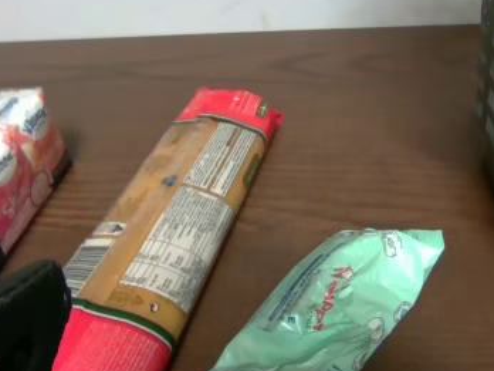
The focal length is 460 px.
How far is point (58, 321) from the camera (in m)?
0.091
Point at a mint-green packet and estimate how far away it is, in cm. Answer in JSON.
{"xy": [334, 309], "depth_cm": 22.1}
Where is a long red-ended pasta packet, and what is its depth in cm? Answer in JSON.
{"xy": [138, 266], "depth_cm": 26.7}
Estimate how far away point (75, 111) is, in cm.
47.4
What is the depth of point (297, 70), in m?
0.521
